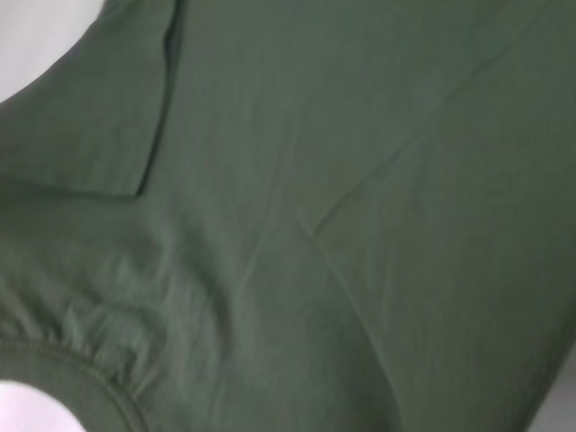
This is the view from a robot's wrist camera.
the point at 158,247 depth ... 41.3 cm
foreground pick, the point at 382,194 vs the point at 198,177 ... the point at 382,194
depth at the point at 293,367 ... 31.3 cm
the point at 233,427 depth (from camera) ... 33.1 cm
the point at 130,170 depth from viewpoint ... 46.6 cm
